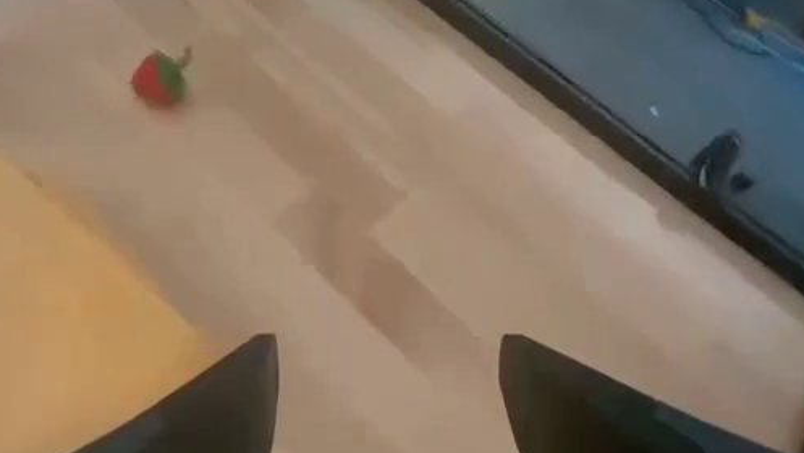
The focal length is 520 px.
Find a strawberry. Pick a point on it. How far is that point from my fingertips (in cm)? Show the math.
Where the fingertips would meet: pixel (407, 363), depth ≈ 10.9 cm
Strawberry: pixel (159, 78), depth ≈ 39.1 cm
Forward = object depth - fingertip depth = 39.1 - 10.9 = 28.2 cm
Right of the fingertips ≈ -16.0 cm
Down from the fingertips ≈ -16.6 cm
Total distance = √(forward² + right² + down²) = √(28.2² + (-16.0)² + (-16.6)²) = 36.4 cm
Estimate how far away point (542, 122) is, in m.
0.480
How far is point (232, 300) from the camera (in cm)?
33.1
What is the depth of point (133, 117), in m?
0.381
